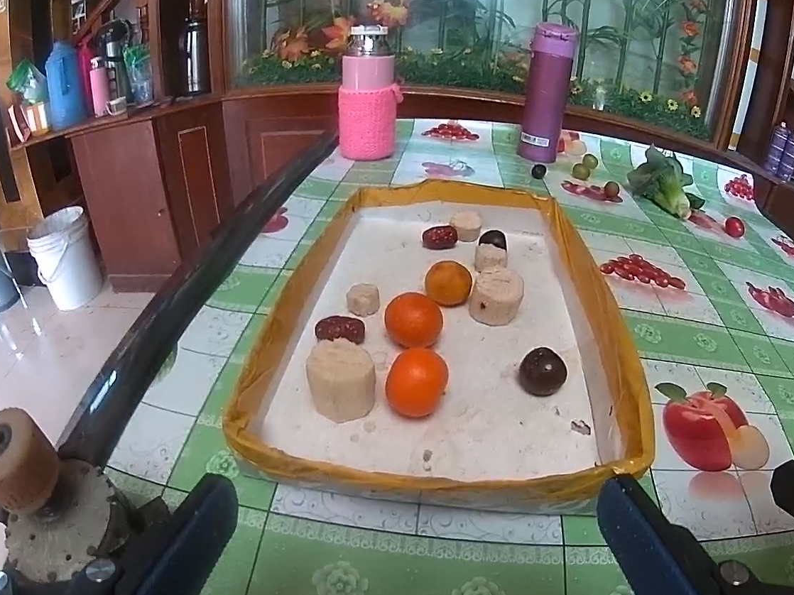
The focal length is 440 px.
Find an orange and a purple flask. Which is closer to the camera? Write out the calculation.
Orange: at (416, 378), depth ≈ 21.0 cm
Purple flask: at (555, 42), depth ≈ 47.6 cm
Compare the depths: 21.0 < 47.6
Closer to the camera: orange
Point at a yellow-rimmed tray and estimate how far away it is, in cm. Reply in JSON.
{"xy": [491, 446], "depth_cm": 21.4}
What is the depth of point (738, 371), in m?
0.275
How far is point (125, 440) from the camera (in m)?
0.199
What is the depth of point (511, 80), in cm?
119.8
